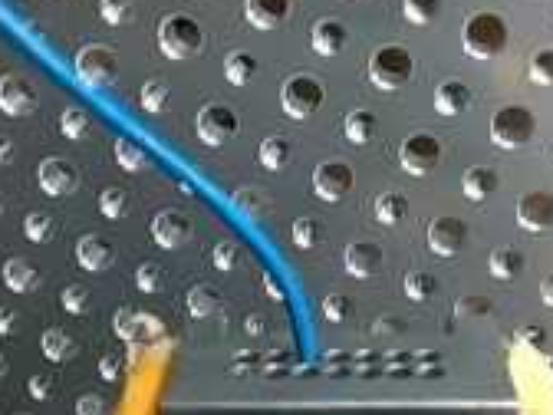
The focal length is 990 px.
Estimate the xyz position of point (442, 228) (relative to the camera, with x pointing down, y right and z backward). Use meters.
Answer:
(0.005, 0.038, -0.222)

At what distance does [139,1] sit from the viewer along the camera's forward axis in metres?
0.210

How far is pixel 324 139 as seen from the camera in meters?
0.215

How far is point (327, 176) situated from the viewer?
22.3cm

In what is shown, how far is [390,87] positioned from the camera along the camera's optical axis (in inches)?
8.21

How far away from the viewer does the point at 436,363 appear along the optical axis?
11.4 cm

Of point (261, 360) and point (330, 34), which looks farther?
point (330, 34)

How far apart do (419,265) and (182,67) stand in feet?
0.224

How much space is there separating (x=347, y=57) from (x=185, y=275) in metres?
0.065

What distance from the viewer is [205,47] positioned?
0.211m

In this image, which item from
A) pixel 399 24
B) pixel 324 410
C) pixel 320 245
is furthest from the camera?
pixel 320 245

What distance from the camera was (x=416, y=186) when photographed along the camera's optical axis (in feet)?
0.708

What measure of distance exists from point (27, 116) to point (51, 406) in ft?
0.255

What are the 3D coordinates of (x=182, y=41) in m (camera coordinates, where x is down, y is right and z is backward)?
(-0.036, -0.020, -0.218)

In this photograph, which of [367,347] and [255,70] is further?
[255,70]

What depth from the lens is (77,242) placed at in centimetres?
23.5

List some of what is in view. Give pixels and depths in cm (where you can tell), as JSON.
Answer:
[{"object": "grey connector block", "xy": [343, 400], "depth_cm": 10.9}, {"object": "blue cable", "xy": [106, 103]}]

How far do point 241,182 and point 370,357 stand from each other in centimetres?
11.0
